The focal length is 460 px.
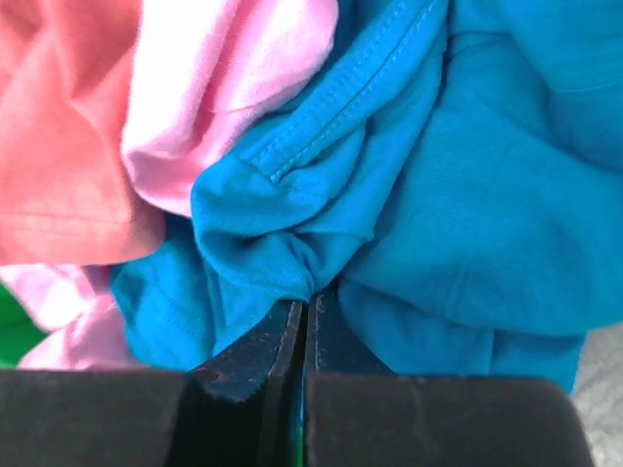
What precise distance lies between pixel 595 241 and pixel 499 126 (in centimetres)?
4.5

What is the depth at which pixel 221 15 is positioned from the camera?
114 millimetres

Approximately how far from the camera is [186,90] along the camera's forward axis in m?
0.123

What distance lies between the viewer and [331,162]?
0.127m

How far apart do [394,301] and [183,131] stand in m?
0.084

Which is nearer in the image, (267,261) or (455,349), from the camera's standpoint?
(267,261)

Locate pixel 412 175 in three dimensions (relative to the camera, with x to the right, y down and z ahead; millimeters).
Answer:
(31, -18, 139)

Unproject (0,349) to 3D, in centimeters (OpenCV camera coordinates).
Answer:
(-14.2, 5.3, 21.1)

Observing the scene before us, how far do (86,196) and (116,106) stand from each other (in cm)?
3.9

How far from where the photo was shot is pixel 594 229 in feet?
0.435

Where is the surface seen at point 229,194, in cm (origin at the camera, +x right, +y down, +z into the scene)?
(-2.3, -1.1, 12.9)

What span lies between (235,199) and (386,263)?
0.051 meters

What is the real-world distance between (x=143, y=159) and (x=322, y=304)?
0.069 meters

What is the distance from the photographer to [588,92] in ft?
0.384

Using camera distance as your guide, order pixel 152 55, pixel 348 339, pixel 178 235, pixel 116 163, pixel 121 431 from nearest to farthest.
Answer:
pixel 121 431
pixel 348 339
pixel 152 55
pixel 116 163
pixel 178 235

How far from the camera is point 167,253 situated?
0.181 meters

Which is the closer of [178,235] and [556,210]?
[556,210]

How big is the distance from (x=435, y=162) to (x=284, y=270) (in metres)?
0.056

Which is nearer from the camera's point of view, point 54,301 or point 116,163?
point 116,163

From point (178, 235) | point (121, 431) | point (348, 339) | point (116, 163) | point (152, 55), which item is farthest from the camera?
point (178, 235)

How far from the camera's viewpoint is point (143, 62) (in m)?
0.124

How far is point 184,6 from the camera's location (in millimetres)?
115

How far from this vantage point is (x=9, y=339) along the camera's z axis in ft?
0.720
